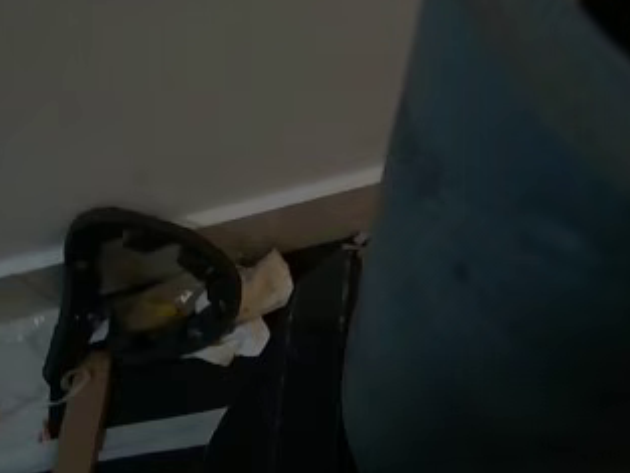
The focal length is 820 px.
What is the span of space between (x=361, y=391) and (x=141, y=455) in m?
0.666

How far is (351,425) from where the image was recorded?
2.56 inches

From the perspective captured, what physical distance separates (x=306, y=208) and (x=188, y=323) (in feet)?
0.459

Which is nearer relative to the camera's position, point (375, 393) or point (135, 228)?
point (375, 393)

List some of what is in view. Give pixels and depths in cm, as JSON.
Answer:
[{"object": "grey tube", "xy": [622, 228], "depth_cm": 4.5}]

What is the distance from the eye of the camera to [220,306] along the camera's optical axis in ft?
2.247

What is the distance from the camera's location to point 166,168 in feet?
2.030

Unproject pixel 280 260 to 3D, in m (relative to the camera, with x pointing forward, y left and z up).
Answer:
(0.704, 0.028, -0.020)

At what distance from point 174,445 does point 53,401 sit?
0.382ft

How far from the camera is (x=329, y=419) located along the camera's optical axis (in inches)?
2.62

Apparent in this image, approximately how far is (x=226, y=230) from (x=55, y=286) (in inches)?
6.40

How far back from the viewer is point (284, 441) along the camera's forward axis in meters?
0.066

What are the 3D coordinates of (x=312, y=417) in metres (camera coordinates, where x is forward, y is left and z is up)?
(0.067, 0.000, -0.014)

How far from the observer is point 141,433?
698 mm

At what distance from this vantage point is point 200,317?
2.287ft

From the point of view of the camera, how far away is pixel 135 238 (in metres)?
0.664
